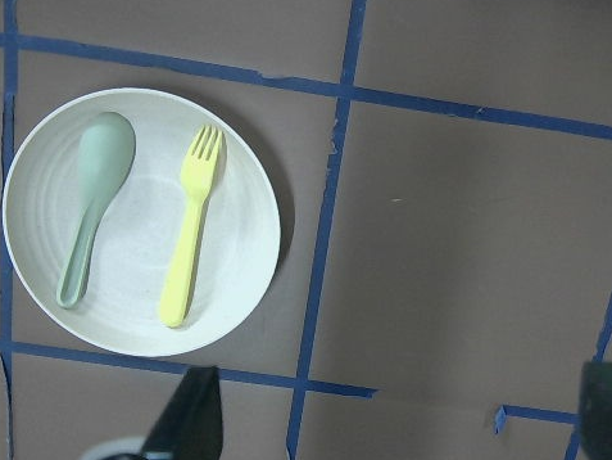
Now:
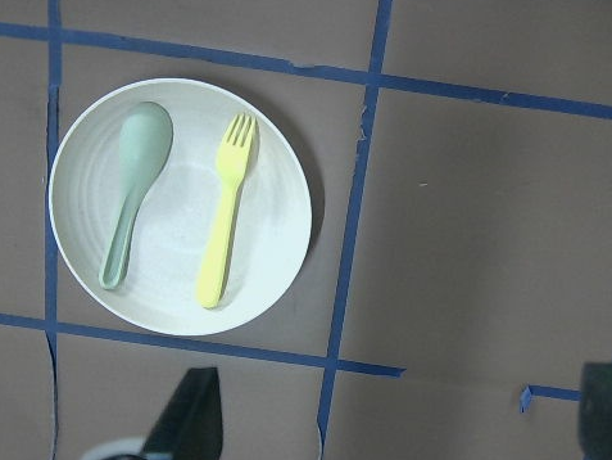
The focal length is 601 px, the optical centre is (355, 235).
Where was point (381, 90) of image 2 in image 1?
[353, 103]
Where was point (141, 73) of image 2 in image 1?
[103, 82]
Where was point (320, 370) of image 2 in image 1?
[289, 391]
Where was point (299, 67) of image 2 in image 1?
[268, 78]
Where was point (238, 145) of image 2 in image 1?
[203, 158]
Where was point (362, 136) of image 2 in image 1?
[333, 150]
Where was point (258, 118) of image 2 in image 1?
[225, 131]
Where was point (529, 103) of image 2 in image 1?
[503, 118]
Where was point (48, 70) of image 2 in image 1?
[3, 77]
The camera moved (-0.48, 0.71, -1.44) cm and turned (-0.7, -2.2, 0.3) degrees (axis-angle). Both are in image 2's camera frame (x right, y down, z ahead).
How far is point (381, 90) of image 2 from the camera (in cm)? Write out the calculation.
In image 1: (353, 103)
Lens distortion: small
With the camera's turn undone = (353, 103) rotated by (0.7, 2.2, -0.3) degrees = (375, 95)
Shift in x = 375 − 381 = -6 px, too small to triangulate
Estimated depth ≈ 45.0 cm
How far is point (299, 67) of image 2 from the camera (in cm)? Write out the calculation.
In image 1: (268, 78)
Lens distortion: small
With the camera's turn undone = (268, 78) rotated by (0.7, 2.2, -0.3) degrees = (290, 71)
Shift in x = 290 − 299 = -9 px, too small to triangulate
Estimated depth ≈ 44.7 cm
